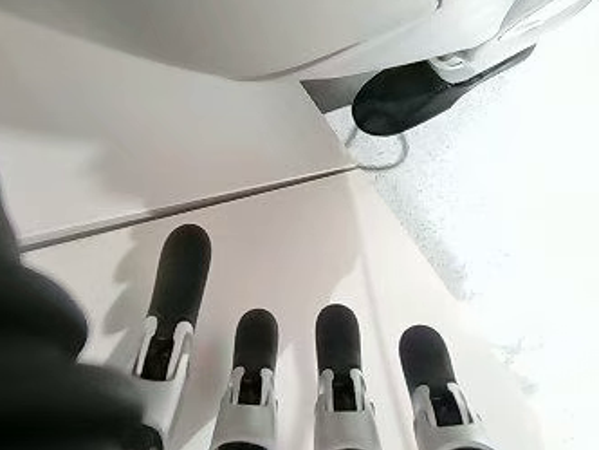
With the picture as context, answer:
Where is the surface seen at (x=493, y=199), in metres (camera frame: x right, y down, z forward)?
(0.189, -0.025, 0.565)

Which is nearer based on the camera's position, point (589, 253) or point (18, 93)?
point (18, 93)

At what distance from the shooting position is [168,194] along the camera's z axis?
19.5 cm

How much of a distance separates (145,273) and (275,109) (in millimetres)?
248

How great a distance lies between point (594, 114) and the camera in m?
0.53

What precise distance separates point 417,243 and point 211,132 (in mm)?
368

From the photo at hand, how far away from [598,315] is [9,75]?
1.814 feet

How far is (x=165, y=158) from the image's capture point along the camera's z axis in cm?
21.1

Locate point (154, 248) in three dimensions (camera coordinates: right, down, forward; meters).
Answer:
(-0.044, 0.007, 0.169)

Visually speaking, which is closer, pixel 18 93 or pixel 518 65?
pixel 18 93

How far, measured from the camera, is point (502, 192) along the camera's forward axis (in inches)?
22.12

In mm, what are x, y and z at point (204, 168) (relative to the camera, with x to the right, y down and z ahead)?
(-39, -23, 232)

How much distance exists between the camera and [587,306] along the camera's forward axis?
559 mm

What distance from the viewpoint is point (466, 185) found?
22.43 inches

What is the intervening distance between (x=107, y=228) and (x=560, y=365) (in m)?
0.54

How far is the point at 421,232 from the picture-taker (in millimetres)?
587

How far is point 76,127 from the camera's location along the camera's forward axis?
0.574 ft

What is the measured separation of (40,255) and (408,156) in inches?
19.16

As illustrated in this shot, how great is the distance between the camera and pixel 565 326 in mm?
566

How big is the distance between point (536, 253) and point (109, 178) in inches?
19.16
